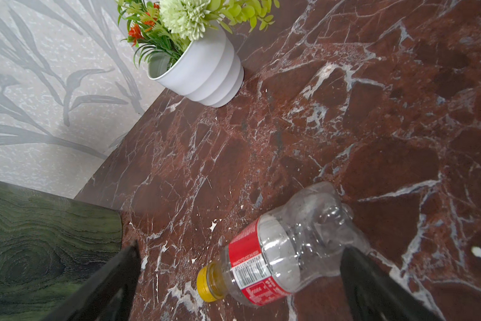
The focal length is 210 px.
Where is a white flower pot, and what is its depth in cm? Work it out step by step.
Position in the image: (205, 76)
Opposite edges: (170, 89), (237, 56)
Size in the image = √((237 − 170)² + (89 − 56)²) = 75 px
Physical size ≈ 11.3 cm
Depth = focal length × physical size / size in the image = 210 × 11.3 / 75 = 31.6 cm
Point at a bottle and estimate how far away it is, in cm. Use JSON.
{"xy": [287, 250], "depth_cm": 15.4}
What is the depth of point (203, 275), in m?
0.205
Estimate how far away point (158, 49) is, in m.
0.316
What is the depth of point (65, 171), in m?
0.661
